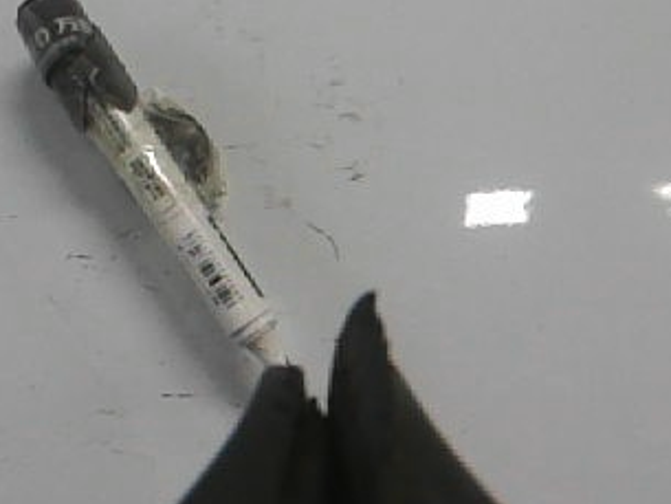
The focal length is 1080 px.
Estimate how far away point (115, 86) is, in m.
0.305
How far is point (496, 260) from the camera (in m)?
0.319
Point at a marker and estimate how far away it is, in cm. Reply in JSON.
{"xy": [67, 47], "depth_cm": 30.1}
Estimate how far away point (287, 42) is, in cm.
33.0
